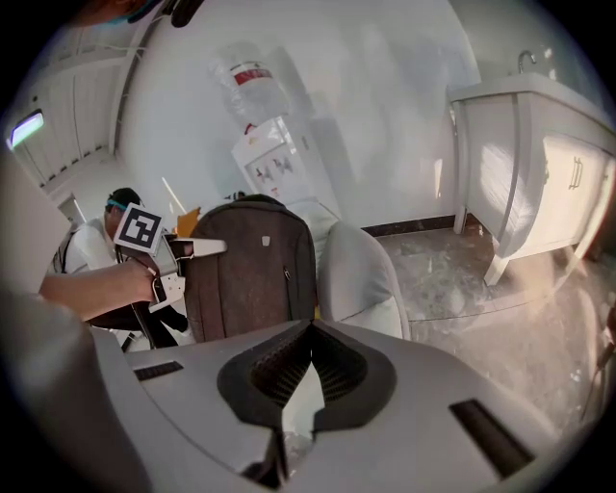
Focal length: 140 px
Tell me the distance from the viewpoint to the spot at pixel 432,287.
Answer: about 21.9 in
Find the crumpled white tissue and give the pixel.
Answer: no crumpled white tissue visible
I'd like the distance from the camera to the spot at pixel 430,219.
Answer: about 30.3 in
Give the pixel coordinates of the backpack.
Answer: 249,260
